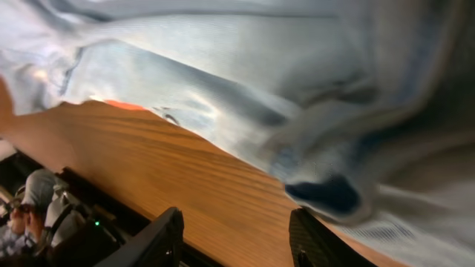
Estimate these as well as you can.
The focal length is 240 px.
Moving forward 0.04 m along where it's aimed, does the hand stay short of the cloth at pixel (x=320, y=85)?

No

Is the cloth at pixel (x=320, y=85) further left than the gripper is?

No

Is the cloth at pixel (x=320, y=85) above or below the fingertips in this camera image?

Above

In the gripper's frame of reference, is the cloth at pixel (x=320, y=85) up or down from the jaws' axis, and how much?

0.050 m up

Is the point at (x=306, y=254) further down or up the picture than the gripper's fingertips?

Down

